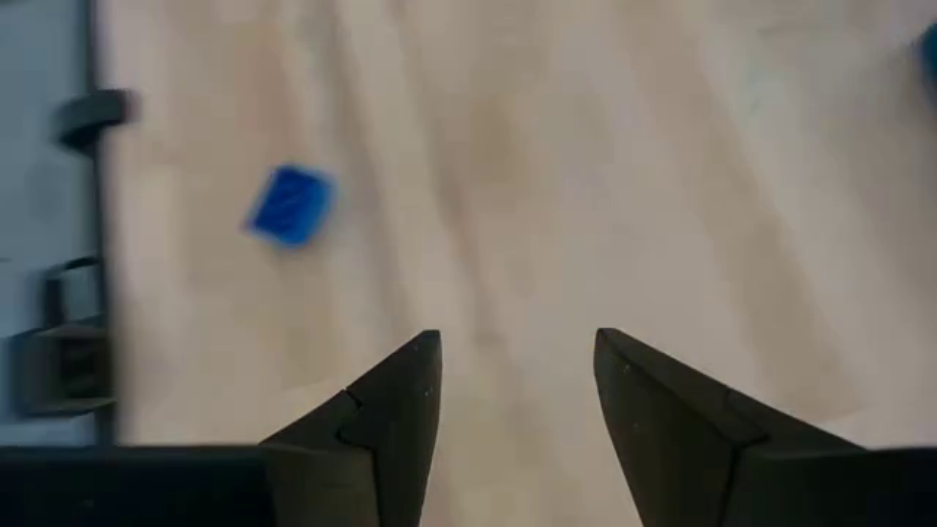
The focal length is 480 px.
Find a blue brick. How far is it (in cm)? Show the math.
Pixel: (293, 202)
Opposite edges: (274, 242), (312, 168)
Size in pixels = √((312 - 274)² + (242 - 168)²) = 83 px
Physical size ≈ 5.1 cm
Distance from the camera = focal length × physical size / size in pixels = 480 × 5.1 / 83 = 29.5 cm
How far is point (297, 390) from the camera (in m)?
0.283
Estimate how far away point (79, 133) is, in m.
0.337
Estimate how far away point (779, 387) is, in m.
0.267
